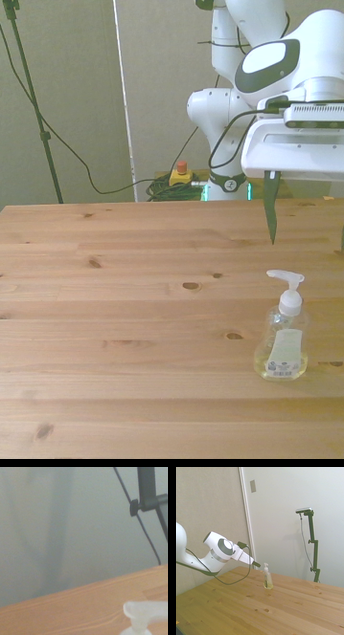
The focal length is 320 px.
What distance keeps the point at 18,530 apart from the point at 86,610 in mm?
381

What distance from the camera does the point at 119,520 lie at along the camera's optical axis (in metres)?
0.843

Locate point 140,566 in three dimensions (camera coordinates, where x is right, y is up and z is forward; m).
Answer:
(0.170, -0.048, 0.970)

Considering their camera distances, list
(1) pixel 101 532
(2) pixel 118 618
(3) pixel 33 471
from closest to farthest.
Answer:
(2) pixel 118 618 < (3) pixel 33 471 < (1) pixel 101 532

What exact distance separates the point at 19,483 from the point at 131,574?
1.126 ft

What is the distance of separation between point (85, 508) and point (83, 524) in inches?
1.85

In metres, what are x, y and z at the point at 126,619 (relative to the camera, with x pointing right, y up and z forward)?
(0.058, -0.094, 0.439)

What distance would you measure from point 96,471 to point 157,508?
185mm

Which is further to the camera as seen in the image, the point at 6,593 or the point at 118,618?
the point at 6,593

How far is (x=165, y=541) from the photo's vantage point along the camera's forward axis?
938mm

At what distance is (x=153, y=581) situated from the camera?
0.497m

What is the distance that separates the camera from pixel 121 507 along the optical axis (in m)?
0.819

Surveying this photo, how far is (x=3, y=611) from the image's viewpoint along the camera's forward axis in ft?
1.502

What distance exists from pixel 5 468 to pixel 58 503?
0.486 feet

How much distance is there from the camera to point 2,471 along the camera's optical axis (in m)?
0.675

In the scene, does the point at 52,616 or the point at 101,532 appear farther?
the point at 101,532

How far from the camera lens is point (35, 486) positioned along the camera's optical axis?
2.352ft

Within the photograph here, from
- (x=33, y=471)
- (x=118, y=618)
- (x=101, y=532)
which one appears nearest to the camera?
(x=118, y=618)

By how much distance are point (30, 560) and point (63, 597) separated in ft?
1.246

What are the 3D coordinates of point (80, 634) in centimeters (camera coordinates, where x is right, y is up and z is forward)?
(-0.5, -11.0, 42.2)

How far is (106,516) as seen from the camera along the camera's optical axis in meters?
0.822

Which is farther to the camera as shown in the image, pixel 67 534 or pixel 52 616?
pixel 67 534

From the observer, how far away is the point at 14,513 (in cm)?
74.0
